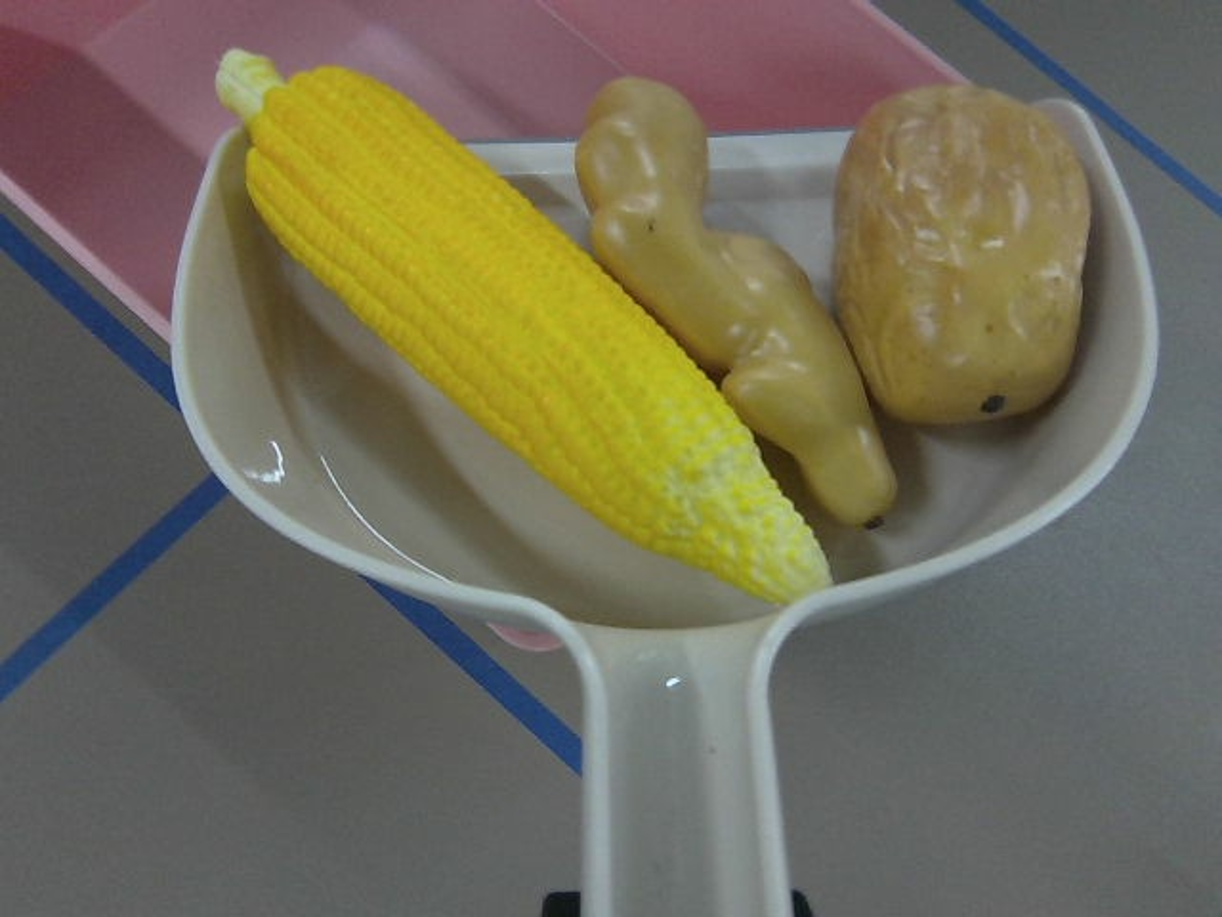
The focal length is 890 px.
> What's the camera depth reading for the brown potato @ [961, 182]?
17.7 centimetres.
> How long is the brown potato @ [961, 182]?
7.1 centimetres.
